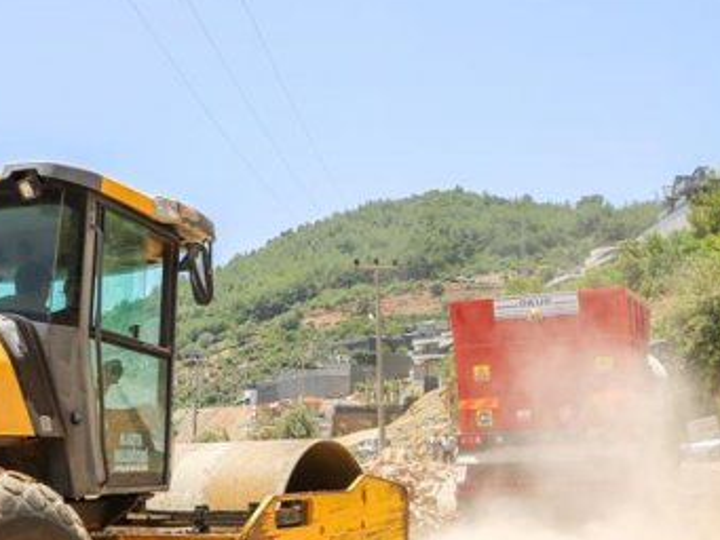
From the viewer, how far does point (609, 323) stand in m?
16.3

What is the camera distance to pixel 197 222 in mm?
6373

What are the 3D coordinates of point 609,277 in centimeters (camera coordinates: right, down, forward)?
(1469, 50, 7039)

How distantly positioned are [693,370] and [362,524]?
145 ft

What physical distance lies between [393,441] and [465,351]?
1765 inches

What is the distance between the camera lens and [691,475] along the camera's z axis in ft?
78.1

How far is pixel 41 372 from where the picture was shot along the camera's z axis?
5.26m

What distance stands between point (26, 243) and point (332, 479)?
9.69 feet

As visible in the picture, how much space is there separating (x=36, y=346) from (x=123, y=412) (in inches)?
30.5

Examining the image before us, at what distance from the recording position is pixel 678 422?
17914mm

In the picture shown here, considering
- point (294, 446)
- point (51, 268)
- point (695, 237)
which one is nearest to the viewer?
point (51, 268)

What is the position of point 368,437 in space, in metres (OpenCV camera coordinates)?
(0.48, 9.63, 67.23)

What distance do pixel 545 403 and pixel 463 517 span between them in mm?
1925

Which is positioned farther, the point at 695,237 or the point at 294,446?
the point at 695,237

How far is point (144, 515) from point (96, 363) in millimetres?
1681

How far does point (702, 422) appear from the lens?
3974cm

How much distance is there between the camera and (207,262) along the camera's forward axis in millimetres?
6577

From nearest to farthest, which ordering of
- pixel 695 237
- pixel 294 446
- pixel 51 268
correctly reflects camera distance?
1. pixel 51 268
2. pixel 294 446
3. pixel 695 237

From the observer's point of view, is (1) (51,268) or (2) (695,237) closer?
(1) (51,268)

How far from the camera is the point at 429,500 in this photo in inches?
750

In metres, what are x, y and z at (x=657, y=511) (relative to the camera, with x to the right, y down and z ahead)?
(4.08, 3.32, 16.07)

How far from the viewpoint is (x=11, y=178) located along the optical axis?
5529 millimetres
